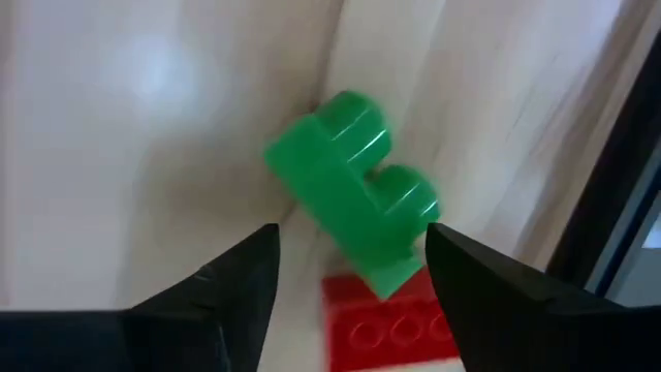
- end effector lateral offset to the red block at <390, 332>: Right by 14 millimetres
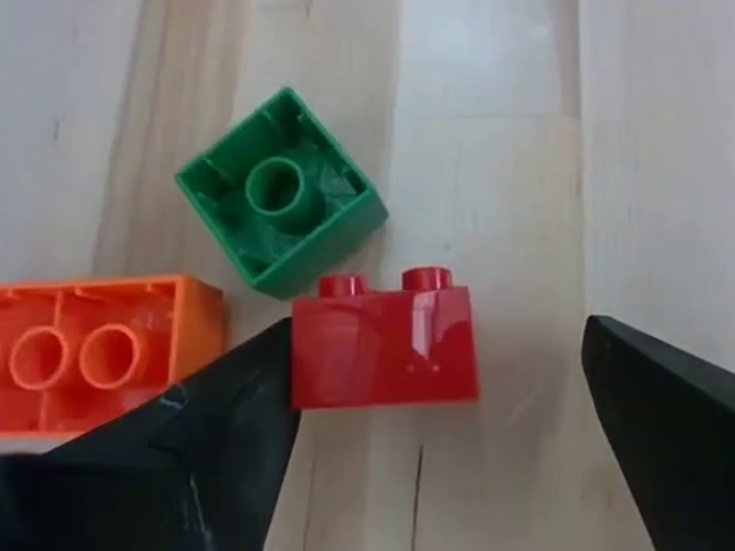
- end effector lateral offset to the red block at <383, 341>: Left by 15 millimetres
